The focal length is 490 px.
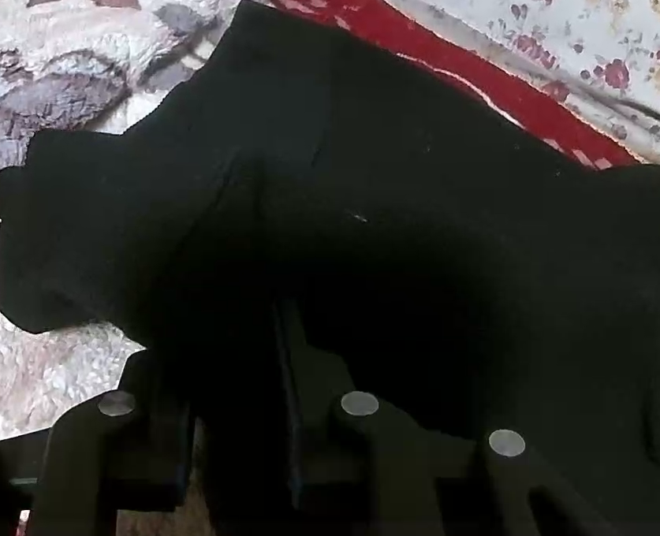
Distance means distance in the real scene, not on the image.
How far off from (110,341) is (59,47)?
5.69 inches

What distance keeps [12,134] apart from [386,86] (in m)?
0.164

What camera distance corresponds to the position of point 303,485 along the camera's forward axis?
69 millimetres

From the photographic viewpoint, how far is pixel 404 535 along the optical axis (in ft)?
0.188

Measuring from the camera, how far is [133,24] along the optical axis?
17.9cm

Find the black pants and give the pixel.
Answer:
(397, 187)

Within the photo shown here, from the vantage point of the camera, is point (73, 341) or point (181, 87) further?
point (181, 87)

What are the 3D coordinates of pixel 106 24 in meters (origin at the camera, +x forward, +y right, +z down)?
(0.189, -0.102, -0.114)

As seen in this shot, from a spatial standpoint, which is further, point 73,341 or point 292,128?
point 292,128

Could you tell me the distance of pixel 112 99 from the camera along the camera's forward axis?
0.539ft

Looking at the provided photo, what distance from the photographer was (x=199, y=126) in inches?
6.82

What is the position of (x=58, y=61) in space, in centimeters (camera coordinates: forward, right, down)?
(15.3, -10.3, -7.9)

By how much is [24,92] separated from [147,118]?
50 millimetres

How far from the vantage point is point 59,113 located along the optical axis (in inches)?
5.65

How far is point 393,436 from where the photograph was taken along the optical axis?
0.076 metres

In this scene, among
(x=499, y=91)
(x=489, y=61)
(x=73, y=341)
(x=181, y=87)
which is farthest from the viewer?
(x=489, y=61)

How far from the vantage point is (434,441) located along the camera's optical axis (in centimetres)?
8.0

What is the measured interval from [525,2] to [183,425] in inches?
15.31
